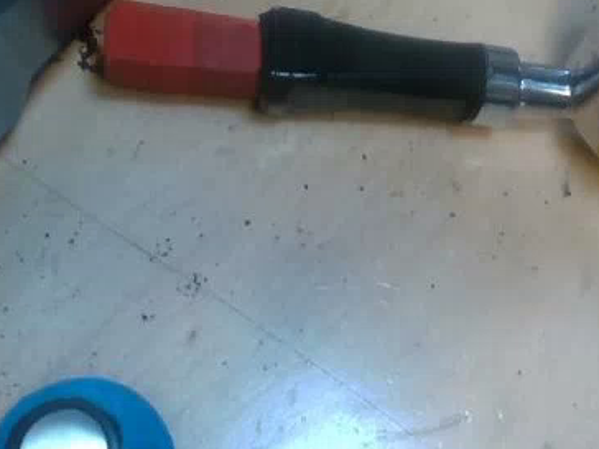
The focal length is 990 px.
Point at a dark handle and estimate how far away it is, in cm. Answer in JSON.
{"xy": [323, 64], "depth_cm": 30.1}
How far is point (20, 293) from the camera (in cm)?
28.9
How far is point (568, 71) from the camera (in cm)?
32.1
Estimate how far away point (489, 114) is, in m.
0.32
